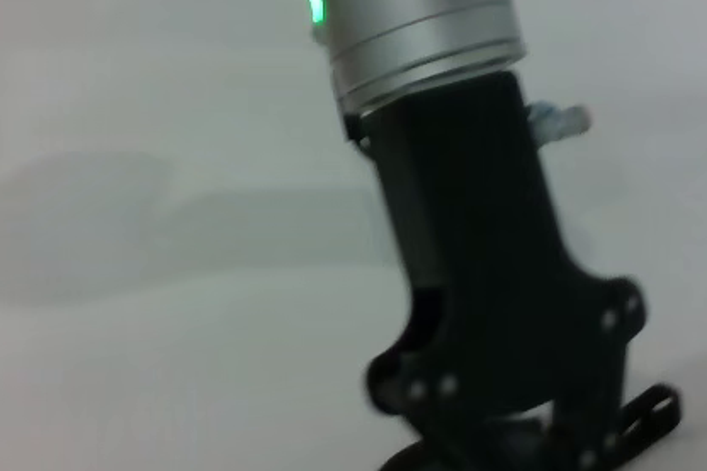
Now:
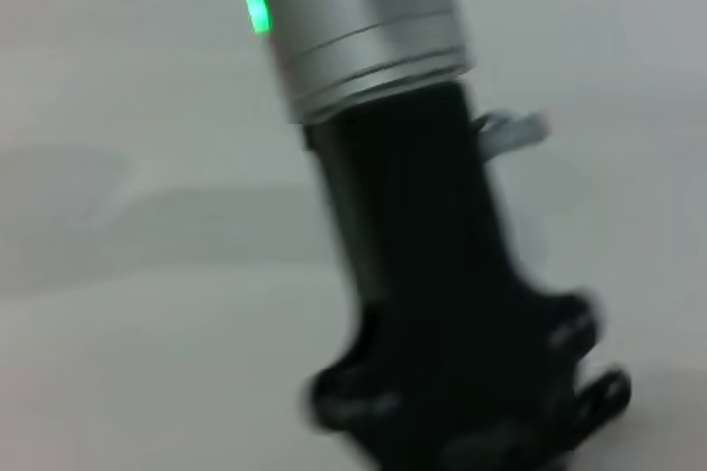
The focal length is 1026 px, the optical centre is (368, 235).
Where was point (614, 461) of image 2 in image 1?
[653, 456]
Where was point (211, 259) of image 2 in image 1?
[244, 255]
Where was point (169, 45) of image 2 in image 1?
[197, 42]
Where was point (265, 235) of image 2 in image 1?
[298, 231]
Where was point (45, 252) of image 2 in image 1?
[79, 249]
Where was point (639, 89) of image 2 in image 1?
[670, 83]
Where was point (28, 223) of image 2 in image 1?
[62, 220]
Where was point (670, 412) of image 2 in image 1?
out of view
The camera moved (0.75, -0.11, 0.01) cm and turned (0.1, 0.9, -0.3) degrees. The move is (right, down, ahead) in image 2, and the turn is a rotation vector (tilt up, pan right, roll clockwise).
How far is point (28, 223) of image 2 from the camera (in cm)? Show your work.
In image 1: (62, 220)
Lens distortion: small
Without the rotation = (62, 220) rotated by (-0.1, -0.9, 0.3) degrees = (44, 220)
Disparity in x = 44 - 28 = 16 px
Pixels from centre = 44 - 368 = -324 px
Depth = (focal length · move right - pixels from centre · move ahead) / disparity = (1026 · 0.75 - (-324) · 0.01) / 16 = (769.5 - (-3.24)) / 16 = 772.74 / 16 = 48.3 cm
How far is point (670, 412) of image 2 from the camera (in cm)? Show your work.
In image 1: out of view, so can't triangulate
Depth ≈ 39.3 cm
